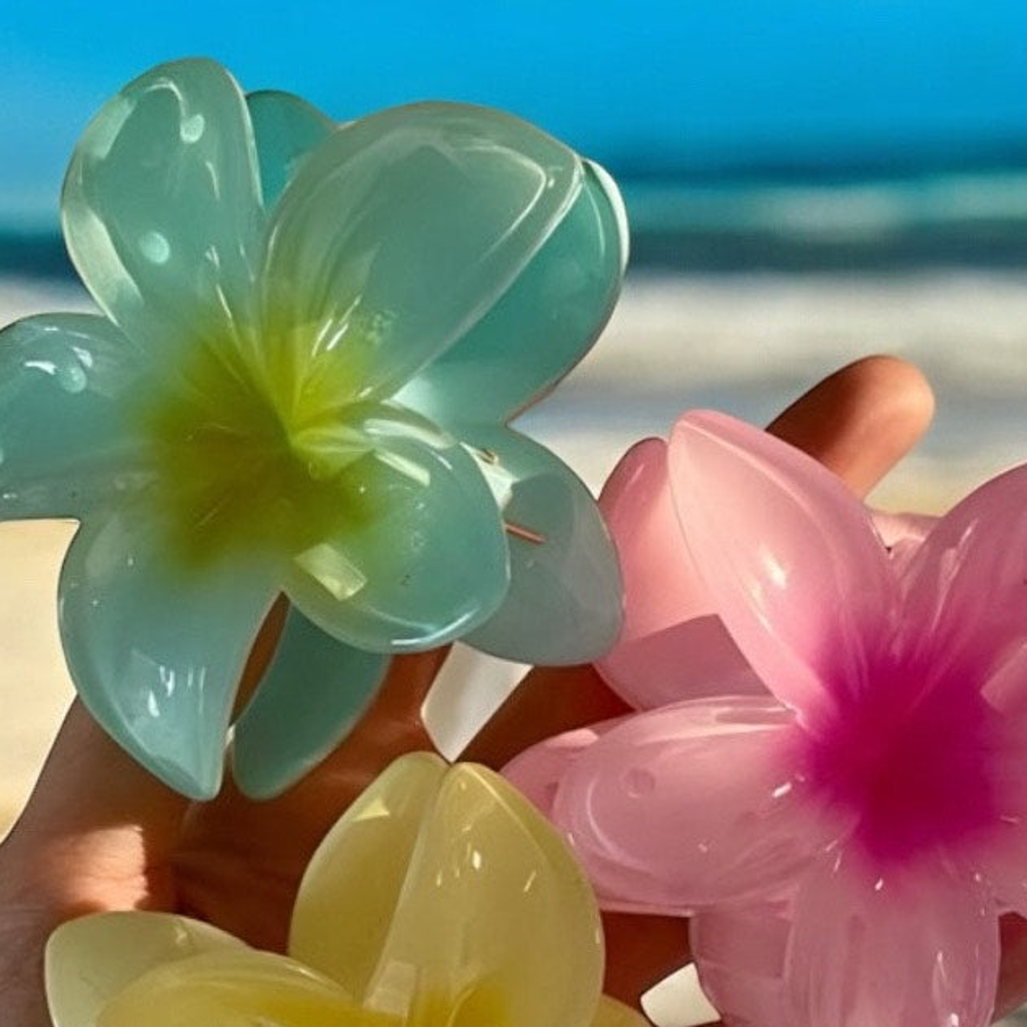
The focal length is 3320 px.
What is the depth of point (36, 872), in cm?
40.4
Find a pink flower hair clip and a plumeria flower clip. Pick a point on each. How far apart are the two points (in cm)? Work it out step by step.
Pink flower hair clip: pixel (857, 743), depth ≈ 37.8 cm
Plumeria flower clip: pixel (298, 412), depth ≈ 36.5 cm
Difference across the image ≈ 7.3 cm
Depth difference = 37.8 - 36.5 = 1.3 cm
Total distance = √(difference across the image² + depth difference²) = √(7.3² + 1.3²) = 7.4 cm
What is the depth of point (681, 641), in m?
0.390
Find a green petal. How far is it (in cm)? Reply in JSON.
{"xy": [409, 234], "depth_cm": 35.5}
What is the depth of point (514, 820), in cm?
35.3
